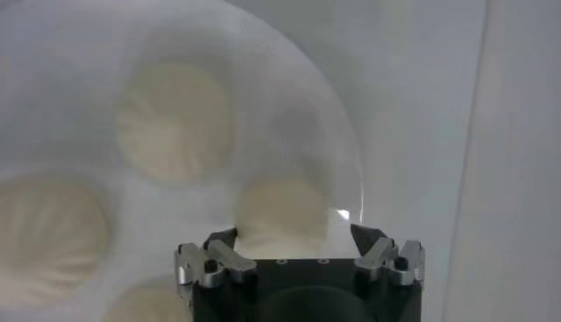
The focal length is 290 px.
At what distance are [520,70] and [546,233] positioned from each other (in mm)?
231

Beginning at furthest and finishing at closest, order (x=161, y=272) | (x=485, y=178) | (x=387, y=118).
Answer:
(x=485, y=178) → (x=387, y=118) → (x=161, y=272)

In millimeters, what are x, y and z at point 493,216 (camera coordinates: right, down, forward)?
(263, 63, 357)

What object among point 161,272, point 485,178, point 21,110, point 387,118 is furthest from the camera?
point 485,178

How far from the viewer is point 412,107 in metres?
0.302

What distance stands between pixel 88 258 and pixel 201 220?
8.0 centimetres

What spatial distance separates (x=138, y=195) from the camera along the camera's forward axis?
210mm

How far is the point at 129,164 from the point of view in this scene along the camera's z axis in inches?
8.07

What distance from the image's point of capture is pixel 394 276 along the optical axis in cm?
14.9

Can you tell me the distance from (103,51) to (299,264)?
181 mm

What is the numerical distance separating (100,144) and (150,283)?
0.109 meters

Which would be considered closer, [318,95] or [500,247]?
[318,95]

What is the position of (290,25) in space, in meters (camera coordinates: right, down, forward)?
(0.007, -0.119, 0.244)

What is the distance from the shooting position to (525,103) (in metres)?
0.363

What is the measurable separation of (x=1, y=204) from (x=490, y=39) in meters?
0.476

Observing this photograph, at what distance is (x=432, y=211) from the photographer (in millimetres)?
329

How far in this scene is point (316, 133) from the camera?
0.798ft

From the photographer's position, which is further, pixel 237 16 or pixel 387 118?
pixel 387 118

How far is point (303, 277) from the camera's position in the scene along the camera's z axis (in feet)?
0.495

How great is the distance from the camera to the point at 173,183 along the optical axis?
0.218m

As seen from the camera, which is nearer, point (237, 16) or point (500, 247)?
point (237, 16)

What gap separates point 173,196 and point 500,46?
0.393 meters

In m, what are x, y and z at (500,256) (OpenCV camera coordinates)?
(0.282, 0.117, 0.370)
